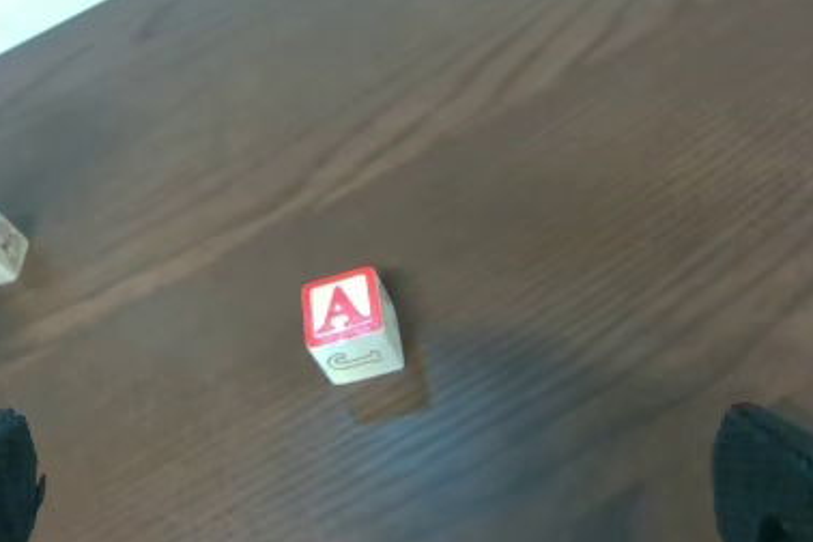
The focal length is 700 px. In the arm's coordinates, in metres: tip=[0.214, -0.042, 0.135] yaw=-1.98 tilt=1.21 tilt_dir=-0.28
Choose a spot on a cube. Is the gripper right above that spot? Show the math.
Cube: pixel (349, 308)
Where the gripper would land: below the picture
Error right in the picture ≈ -0.045 m
Error up in the picture ≈ 0.111 m
Picture right, in the arm's axes = (cos(yaw), sin(yaw)) = (cos(-1.98), sin(-1.98)) = (-0.398, -0.917)
Picture up, in the arm's axes = (-sin(yaw), cos(yaw)) = (0.917, -0.398)
Move = error right × picture right + error up × picture up = -0.045 × (-0.398, -0.917) + 0.111 × (0.917, -0.398) = (0.120, -0.003) m
Target = tip + move = (0.214, -0.042) + (0.120, -0.003) = (0.334, -0.045) m
Length of the move = √(0.120² + (-0.003)²) = 0.120 m
Lined up (within 0.02 m)? 0.120 ≥ 0.02, so no
